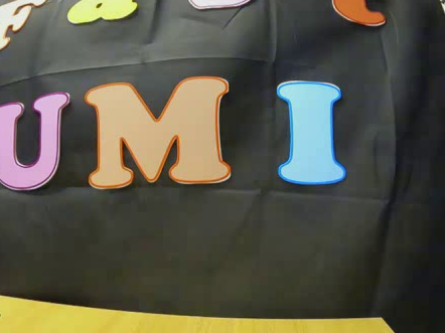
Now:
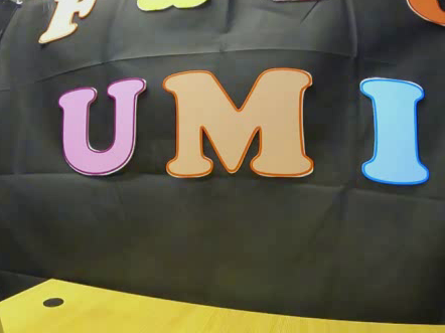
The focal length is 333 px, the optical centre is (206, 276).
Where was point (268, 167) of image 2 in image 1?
[186, 174]
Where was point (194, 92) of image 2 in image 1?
[114, 104]
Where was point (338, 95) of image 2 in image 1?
[255, 100]
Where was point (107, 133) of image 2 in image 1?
[33, 147]
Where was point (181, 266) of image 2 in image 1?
[108, 274]
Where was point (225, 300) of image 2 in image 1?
[152, 305]
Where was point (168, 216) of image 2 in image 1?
[92, 227]
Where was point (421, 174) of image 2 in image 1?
[337, 173]
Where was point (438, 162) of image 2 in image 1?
[355, 161]
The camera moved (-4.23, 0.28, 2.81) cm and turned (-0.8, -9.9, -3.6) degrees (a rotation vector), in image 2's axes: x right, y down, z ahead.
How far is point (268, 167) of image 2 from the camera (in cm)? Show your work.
Match in image 1: (186, 174)
Lens distortion: too large to triangulate
Depth by eye ≈ 68.7 cm
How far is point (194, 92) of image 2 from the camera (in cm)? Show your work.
Match in image 1: (114, 104)
Lens distortion: too large to triangulate
Depth by eye ≈ 67.9 cm
